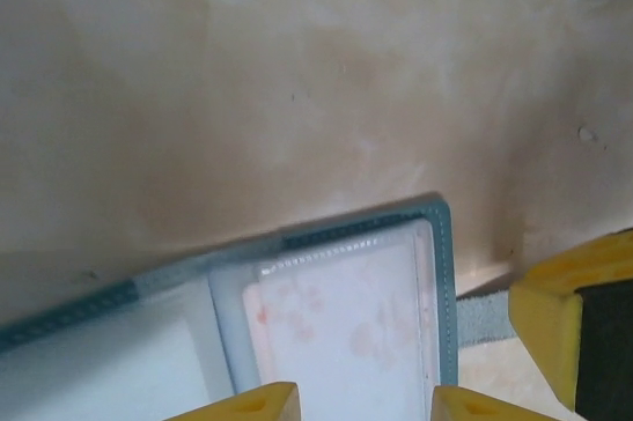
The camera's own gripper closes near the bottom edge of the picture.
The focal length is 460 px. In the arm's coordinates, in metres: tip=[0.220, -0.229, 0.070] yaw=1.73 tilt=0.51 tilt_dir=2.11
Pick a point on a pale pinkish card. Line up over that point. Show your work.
Pale pinkish card: at (347, 363)
Going straight down, the gripper lands at: (292, 318)
Offset right in the image ≈ 0.018 m
Offset up in the image ≈ -0.020 m
Image right, in the arm's axes = (cos(yaw), sin(yaw)) = (cos(1.73), sin(1.73)) = (-0.159, 0.987)
Image up, in the arm's axes = (-sin(yaw), cos(yaw)) = (-0.987, -0.159)
Move = offset right · image right + offset up · image up = 0.018 · (-0.159, 0.987) + (-0.020) · (-0.987, -0.159) = (0.017, 0.021) m
Goal = tip + move = (0.220, -0.229) + (0.017, 0.021) = (0.237, -0.208) m
Distance to move = √(0.017² + 0.021²) = 0.027 m
Lined up before the move (within 0.02 m)? 0.027 ≥ 0.02, so no
